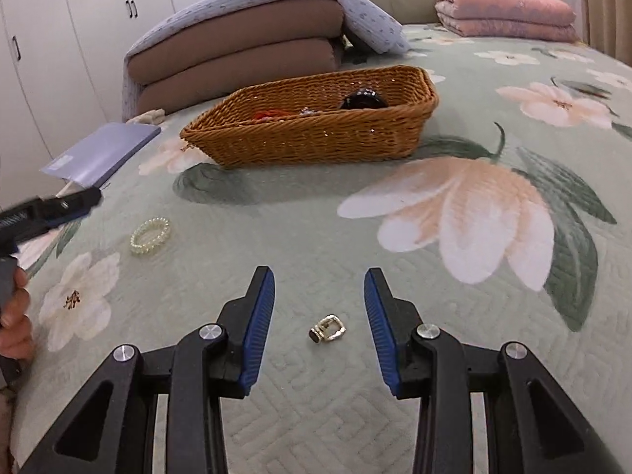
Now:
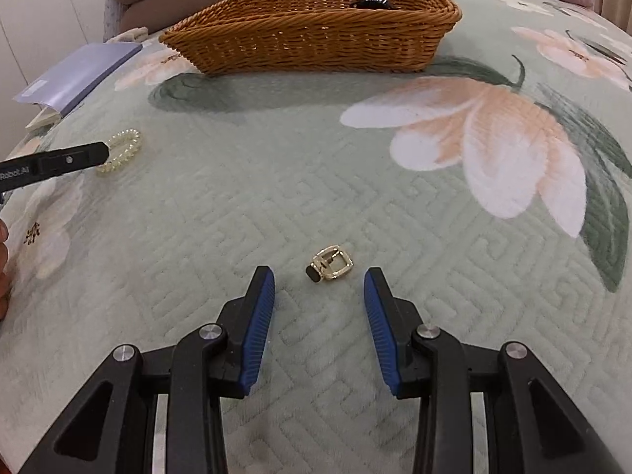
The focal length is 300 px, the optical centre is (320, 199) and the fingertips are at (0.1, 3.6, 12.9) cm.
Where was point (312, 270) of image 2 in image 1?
[313, 333]
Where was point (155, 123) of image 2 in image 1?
[181, 213]
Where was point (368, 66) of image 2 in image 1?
[362, 156]
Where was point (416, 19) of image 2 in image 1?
[397, 114]
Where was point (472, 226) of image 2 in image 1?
[444, 293]
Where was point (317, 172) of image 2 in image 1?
[320, 259]
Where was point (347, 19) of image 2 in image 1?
[340, 120]
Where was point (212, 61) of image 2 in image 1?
[227, 156]
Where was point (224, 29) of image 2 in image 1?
[237, 131]
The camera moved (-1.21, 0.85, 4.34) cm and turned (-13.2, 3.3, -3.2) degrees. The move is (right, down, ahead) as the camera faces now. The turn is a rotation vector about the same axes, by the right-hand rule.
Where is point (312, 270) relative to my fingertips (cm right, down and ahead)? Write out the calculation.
Match in image 1: (313, 333)
Lens distortion: small
With the camera's turn undone = (313, 333) rotated by (13.2, -3.3, 3.2) degrees = (292, 256)
Shift in x = 292 − 312 = -20 px
Pixels from centre = 292 − 320 = -28 px
Depth = (focal length × move right − pixels from centre × move ahead) ÷ shift = (300 × (-1.21) − (-28) × 4.34) ÷ (-20) = (-363 − (-121.52)) ÷ (-20) = -241.48 ÷ (-20) = 12.1 cm
Right of the camera = (x − centre x) × depth ÷ focal length = (312 − 320) × 12.1 ÷ 300 = -0.3 cm
Down from the camera = (y − centre y) × depth ÷ focal length = (270 − 199) × 12.1 ÷ 300 = 2.9 cm
From the fingertips = (right, down, depth) − fingertips = (-0.3, 2.9, 12.1) − (0.1, 3.6, 12.9) = (-0.4, -0.7, -0.8) cm
If I closed now, would that point be between the fingertips? yes
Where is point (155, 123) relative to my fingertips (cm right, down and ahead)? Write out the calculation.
Match in image 1: (181, 213)
Lens distortion: too large to triangulate
Estimated depth ≈ 24.4 cm
Right of the camera ≈ -15.4 cm
Down from the camera ≈ -7.1 cm
From the fingertips = (right, down, depth) − fingertips = (-15.4, -7.1, 24.4) − (0.1, 3.6, 12.9) = (-15.5, -10.7, 11.5) cm
If I closed now, would that point be between the fingertips? no
